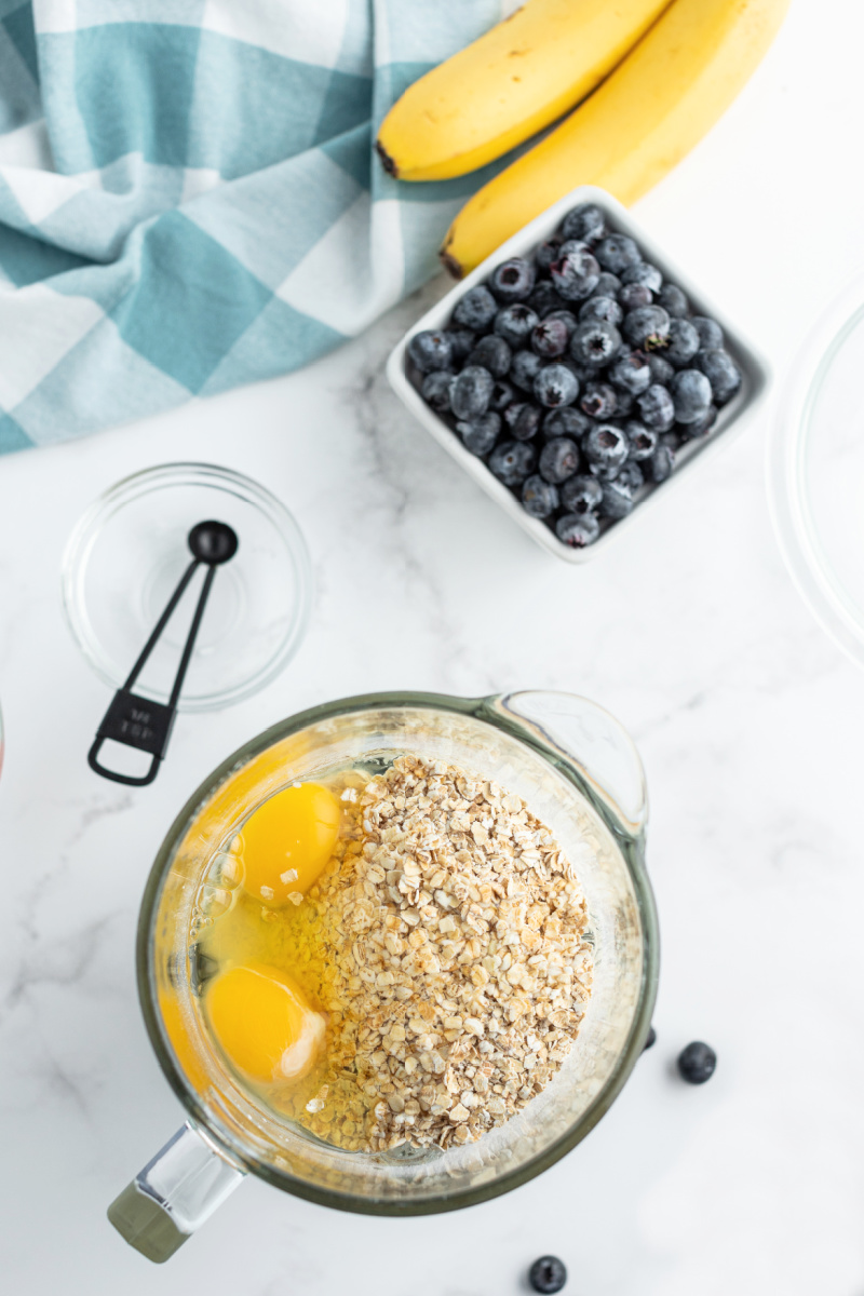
How far into the scene is the white square ceramic bowl at <683, 458>, counting from the camera in mm? Just the number.
438

Find the depth of the black measuring spoon. Answer in mm. Just the number.
438

Distance of the clear glass blender jar from the lens in mm? Just the number.
399

depth from camera for the pile of blueberries
Answer in mm. Just the number.
425

What's the z-distance of the small empty glass bowl at <153, 565> from the camera in mm? Just the number.
477

I'm trying to figure out if pixel <723, 572> or pixel <419, 740> is closer to the camera. Which?
pixel <419, 740>

how far is it pixel <52, 624> to the pile of blueberries at <577, 375>
Answer in mm. Just the number.
202

